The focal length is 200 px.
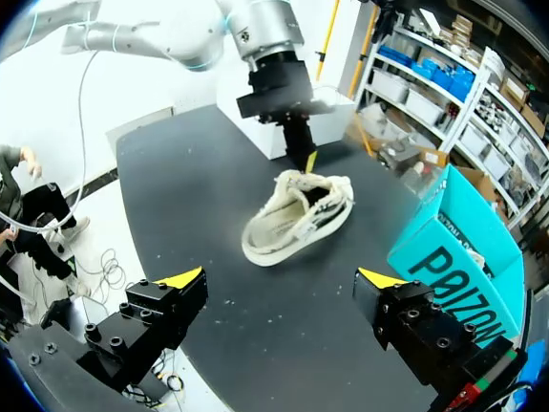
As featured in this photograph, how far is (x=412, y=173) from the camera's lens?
4.944ft

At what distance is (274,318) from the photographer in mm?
277

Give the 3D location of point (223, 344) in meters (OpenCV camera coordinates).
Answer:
(-0.077, 0.204, 0.241)

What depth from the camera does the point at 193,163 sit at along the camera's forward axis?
467 millimetres

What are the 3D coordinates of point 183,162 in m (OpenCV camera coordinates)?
(-0.230, -0.110, 0.467)

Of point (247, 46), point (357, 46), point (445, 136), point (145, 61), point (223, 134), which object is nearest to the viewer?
point (247, 46)

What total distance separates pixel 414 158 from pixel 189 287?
78.10 inches

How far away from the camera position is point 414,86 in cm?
145.0

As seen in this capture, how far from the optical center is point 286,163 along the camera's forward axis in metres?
0.51

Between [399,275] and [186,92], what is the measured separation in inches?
62.89

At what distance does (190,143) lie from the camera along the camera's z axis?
0.52m

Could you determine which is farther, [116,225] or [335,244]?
[116,225]

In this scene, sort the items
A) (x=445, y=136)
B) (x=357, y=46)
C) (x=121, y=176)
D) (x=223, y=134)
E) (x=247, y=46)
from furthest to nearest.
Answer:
(x=357, y=46) > (x=445, y=136) > (x=223, y=134) > (x=121, y=176) > (x=247, y=46)

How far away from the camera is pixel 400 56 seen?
4.522ft

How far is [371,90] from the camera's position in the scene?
184.1 cm

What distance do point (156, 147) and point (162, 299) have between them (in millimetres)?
562

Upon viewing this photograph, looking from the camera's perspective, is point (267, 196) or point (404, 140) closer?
point (267, 196)

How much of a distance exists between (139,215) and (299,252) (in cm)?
33.2

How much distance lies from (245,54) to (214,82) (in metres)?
1.34

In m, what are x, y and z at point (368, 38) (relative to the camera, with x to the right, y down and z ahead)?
(0.876, -1.597, 1.272)

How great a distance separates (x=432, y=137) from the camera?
69.03 inches

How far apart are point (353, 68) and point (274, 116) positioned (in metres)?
2.24

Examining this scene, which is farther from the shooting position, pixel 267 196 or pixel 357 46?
pixel 357 46
